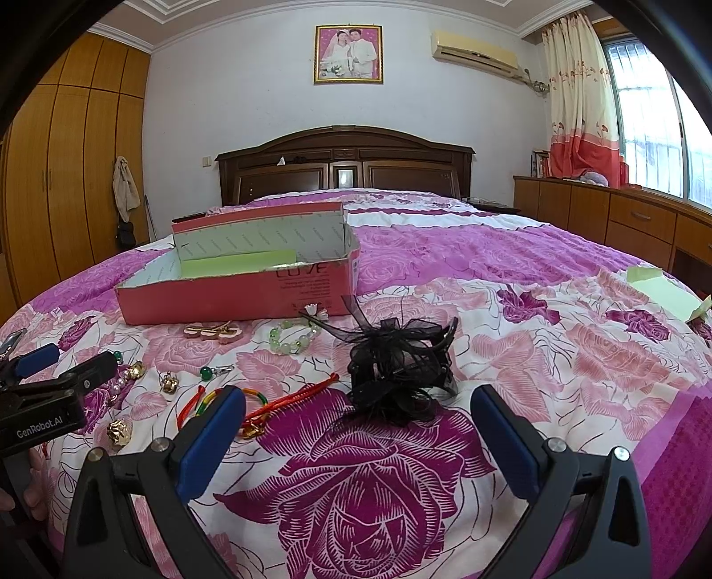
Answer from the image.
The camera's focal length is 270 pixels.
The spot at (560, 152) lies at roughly 140.8 cm from the camera.
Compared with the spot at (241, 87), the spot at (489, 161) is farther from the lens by 37.0 cm.
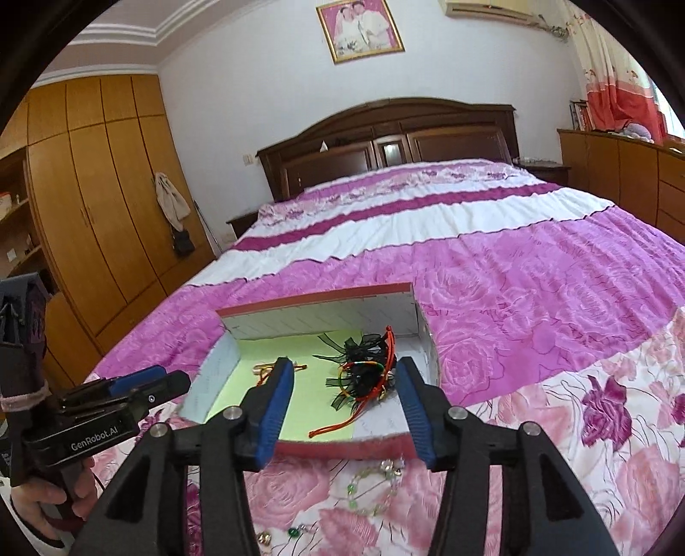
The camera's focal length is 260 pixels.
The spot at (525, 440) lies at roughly 5.5 cm from the camera.
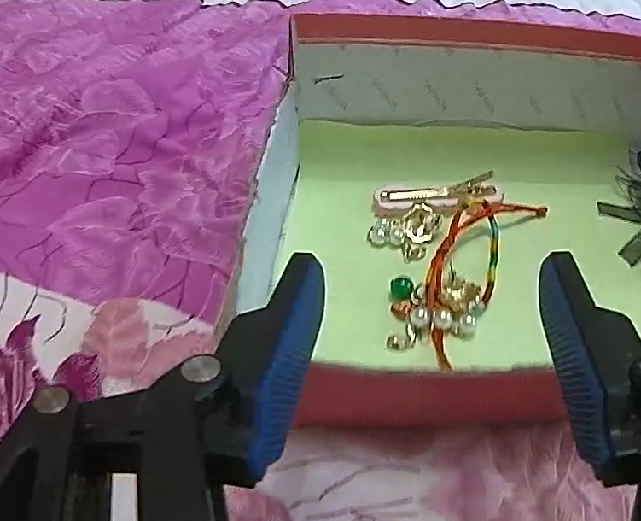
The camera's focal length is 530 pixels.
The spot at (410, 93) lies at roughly 25.4 cm from the camera.
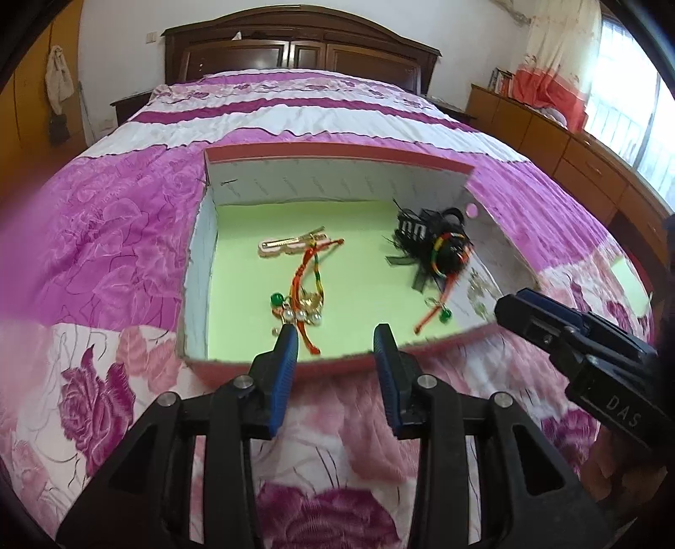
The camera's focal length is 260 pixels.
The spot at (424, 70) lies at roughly 152.2 cm from the camera.
